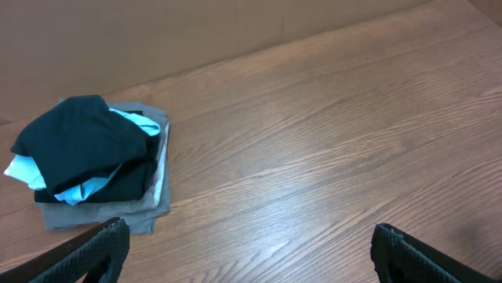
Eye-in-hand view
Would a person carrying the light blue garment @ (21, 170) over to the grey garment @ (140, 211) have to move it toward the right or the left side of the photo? Right.
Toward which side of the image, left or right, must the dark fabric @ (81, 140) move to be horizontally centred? Right.
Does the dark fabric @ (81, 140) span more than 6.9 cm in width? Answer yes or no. Yes.
